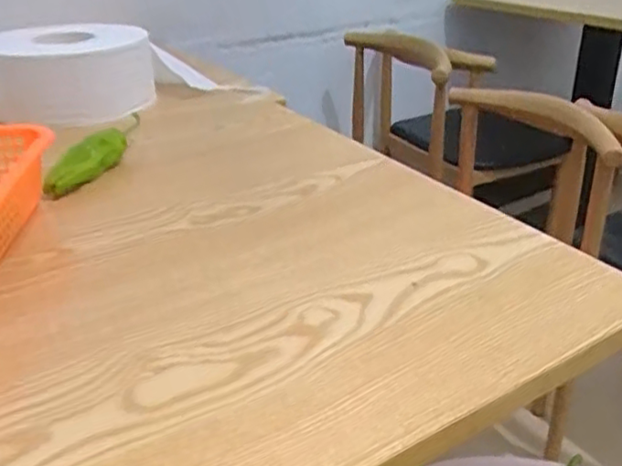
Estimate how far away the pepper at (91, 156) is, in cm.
68.5
